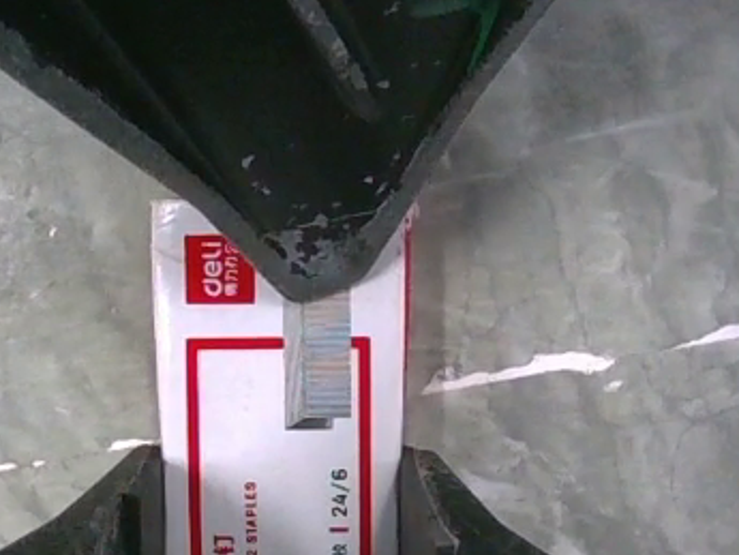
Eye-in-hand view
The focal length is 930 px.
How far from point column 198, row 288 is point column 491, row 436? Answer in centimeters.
~5.4 cm
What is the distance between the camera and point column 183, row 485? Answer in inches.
~5.4 in
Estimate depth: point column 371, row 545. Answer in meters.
~0.137 m
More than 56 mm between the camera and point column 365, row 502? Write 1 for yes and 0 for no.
1
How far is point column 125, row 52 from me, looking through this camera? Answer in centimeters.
~8.7 cm
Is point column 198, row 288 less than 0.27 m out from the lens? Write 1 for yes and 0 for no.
1
